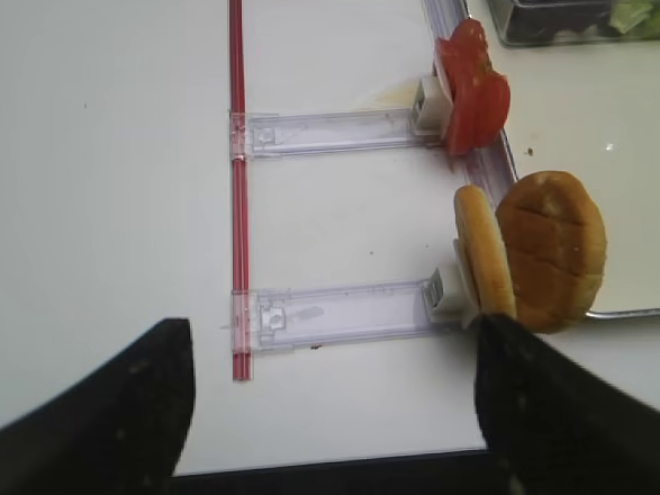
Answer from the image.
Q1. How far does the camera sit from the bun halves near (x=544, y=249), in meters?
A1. Roughly 0.29 m.

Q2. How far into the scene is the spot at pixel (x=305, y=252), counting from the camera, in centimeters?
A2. That's 36 cm.

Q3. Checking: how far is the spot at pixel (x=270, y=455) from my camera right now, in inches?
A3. I'd estimate 12 in.

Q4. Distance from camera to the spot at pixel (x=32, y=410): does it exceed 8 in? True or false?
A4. true

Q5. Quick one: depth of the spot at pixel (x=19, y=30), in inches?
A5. 17 in.

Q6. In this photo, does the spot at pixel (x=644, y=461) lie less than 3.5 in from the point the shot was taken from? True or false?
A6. true

